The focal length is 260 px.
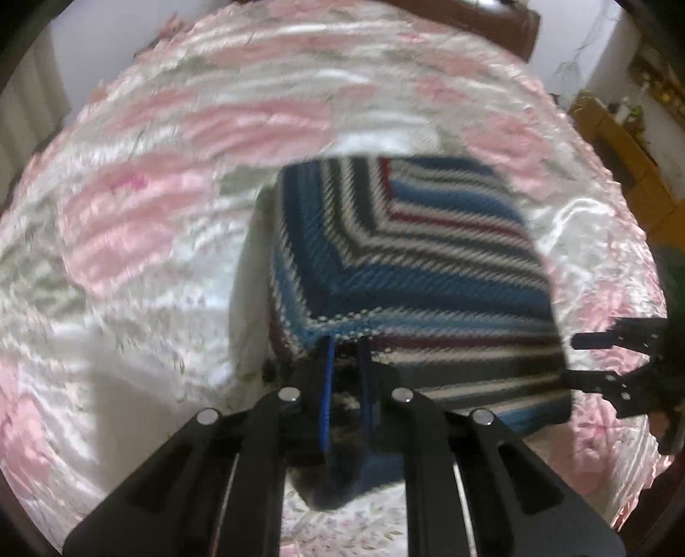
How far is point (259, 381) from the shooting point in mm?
159

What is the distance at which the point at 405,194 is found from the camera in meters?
0.200

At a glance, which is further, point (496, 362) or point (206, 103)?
point (206, 103)

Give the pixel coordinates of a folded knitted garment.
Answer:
[410,256]

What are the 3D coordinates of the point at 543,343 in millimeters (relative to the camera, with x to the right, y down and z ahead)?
(159, 49, 162)

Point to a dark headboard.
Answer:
[471,21]

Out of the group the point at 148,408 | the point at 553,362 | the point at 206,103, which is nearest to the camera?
the point at 148,408

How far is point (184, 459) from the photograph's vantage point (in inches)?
1.86

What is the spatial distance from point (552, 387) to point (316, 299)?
19.8cm

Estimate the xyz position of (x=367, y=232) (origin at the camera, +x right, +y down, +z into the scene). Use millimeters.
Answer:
(16, -34, 174)

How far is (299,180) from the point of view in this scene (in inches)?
7.60

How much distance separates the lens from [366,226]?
0.579ft

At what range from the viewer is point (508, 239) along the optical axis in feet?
0.632

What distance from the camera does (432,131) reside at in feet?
1.178

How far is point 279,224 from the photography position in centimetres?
17.4

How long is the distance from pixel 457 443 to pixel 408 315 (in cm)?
9.0

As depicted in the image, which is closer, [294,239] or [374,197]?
[294,239]

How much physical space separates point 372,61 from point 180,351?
68.8 cm

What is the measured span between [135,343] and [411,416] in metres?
0.189
